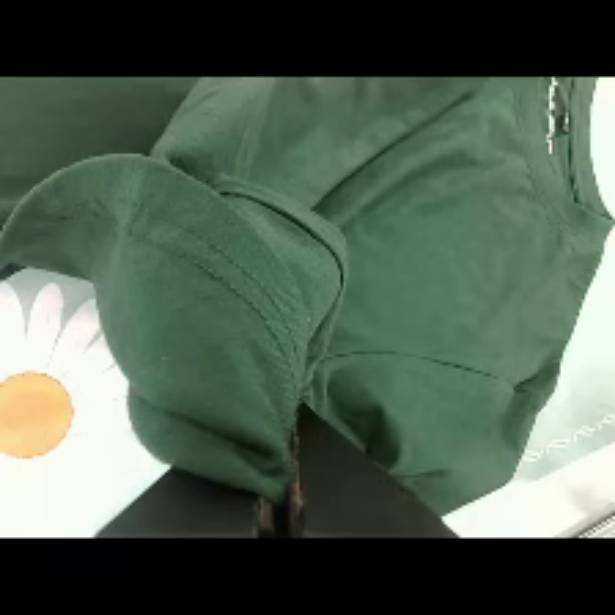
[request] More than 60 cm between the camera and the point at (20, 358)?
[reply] Nope
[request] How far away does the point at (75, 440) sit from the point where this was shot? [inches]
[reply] ~12.0 in
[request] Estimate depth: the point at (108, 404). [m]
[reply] ~0.314 m
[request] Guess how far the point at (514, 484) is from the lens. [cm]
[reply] ~46.7 cm
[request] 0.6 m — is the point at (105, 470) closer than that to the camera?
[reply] Yep
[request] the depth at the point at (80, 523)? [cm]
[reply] ~30.4 cm
